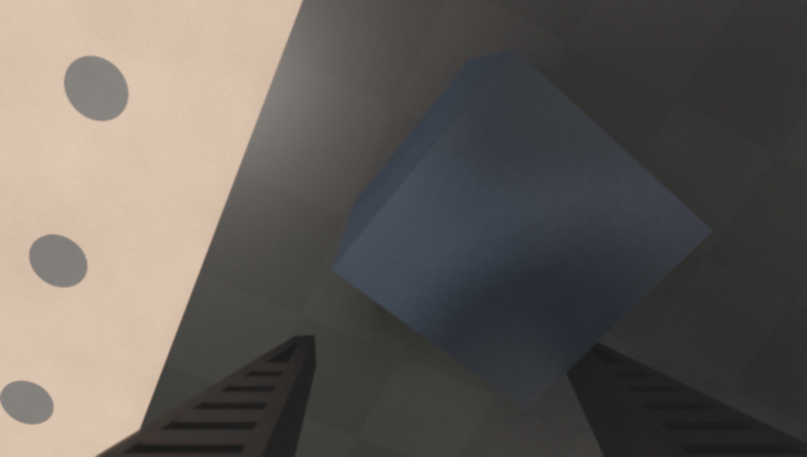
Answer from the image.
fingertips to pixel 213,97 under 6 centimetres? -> no
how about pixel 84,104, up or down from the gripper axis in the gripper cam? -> up
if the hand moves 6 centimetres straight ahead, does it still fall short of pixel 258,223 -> no
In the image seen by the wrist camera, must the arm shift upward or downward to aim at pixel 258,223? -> up
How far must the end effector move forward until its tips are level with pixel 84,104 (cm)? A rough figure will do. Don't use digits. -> four centimetres
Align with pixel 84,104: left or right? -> left
